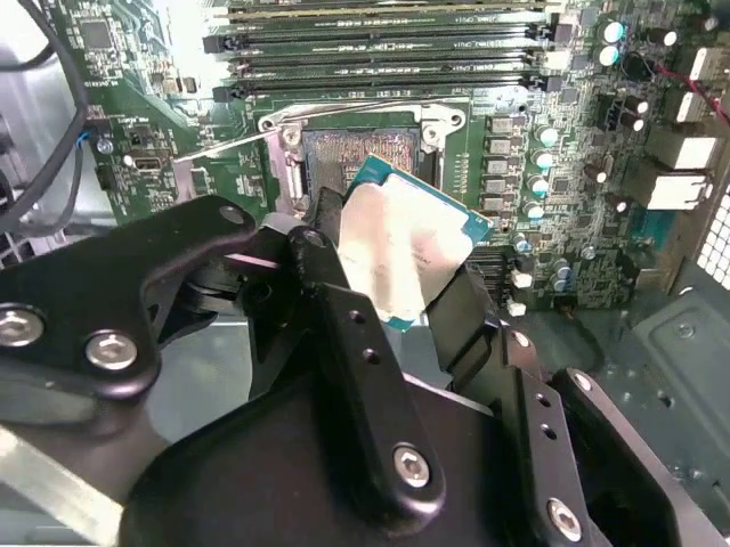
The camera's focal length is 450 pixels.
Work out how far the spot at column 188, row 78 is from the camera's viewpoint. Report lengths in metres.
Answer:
About 0.218 meters
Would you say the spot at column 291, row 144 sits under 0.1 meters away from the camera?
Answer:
No
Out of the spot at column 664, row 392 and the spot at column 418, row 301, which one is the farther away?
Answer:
The spot at column 664, row 392
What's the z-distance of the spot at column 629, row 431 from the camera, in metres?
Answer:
About 0.101 meters
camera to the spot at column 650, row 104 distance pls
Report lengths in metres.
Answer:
About 0.217 meters
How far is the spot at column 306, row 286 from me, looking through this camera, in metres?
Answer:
About 0.094 meters
